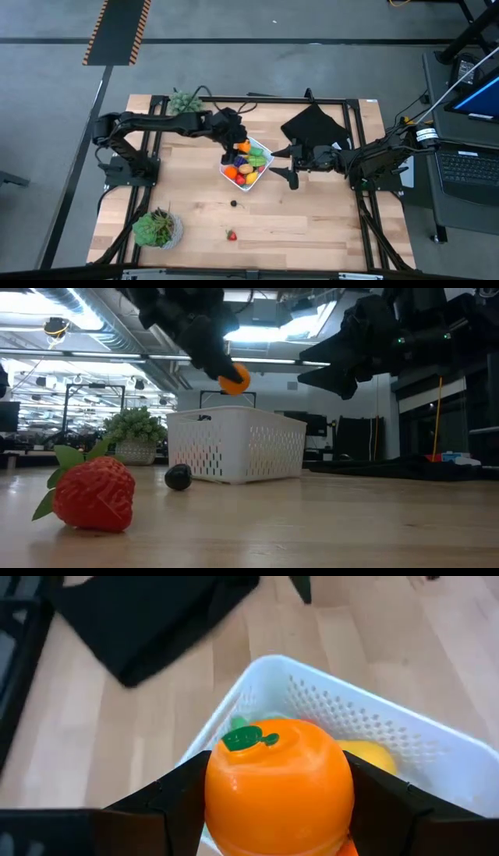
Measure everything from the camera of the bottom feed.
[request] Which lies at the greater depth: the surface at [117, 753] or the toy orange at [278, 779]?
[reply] The surface at [117, 753].
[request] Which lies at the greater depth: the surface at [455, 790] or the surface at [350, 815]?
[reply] The surface at [455, 790].
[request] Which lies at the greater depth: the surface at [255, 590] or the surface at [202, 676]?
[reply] The surface at [255, 590].
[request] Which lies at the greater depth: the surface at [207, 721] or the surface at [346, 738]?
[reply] The surface at [207, 721].
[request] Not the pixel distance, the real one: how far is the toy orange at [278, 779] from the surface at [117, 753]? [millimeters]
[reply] Approximately 257 mm.
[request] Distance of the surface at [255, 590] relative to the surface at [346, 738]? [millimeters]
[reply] Approximately 254 mm.
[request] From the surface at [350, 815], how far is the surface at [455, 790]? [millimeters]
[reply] Approximately 163 mm.
